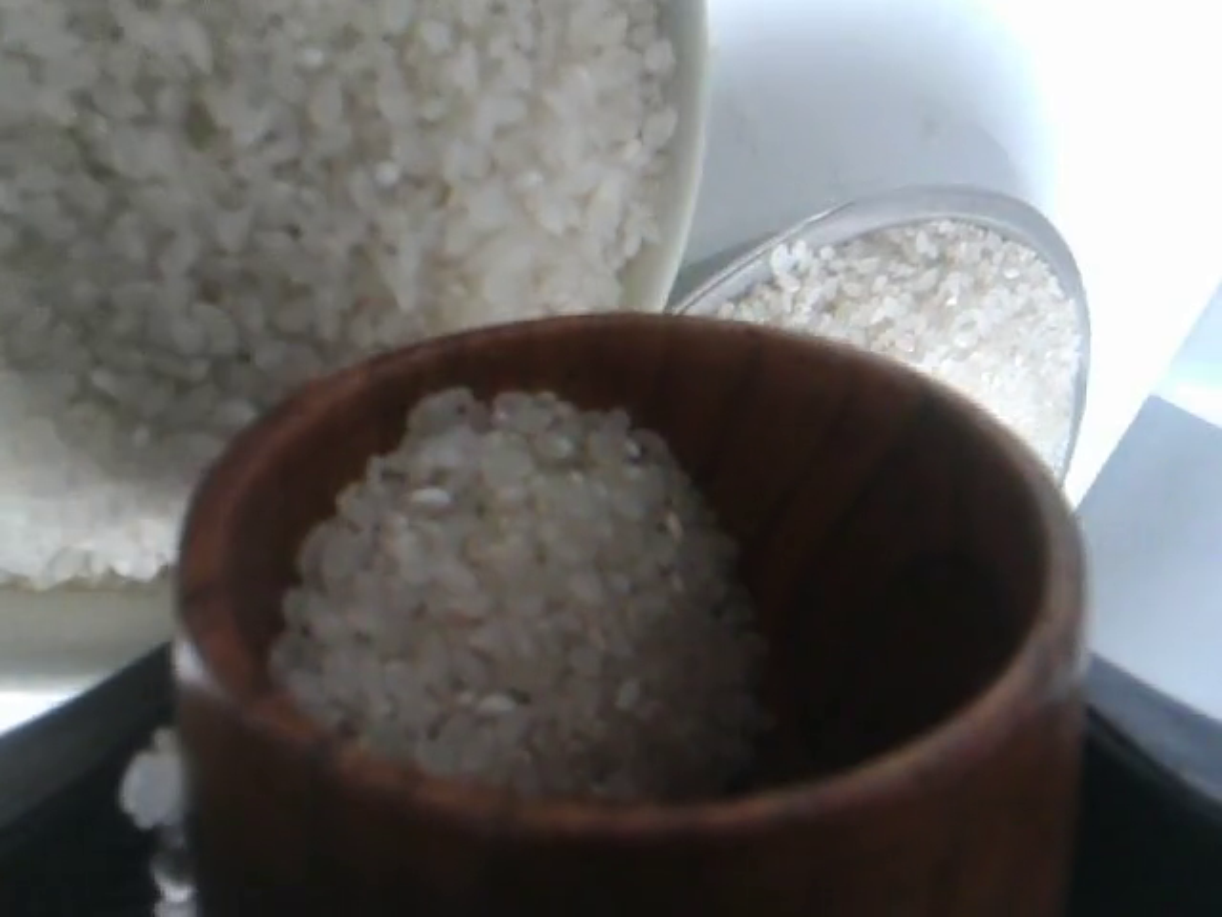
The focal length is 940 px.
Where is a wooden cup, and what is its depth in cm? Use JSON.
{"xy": [909, 539], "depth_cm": 10.4}
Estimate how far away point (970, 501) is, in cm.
9.6
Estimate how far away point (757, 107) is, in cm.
20.2
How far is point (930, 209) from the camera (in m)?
0.197
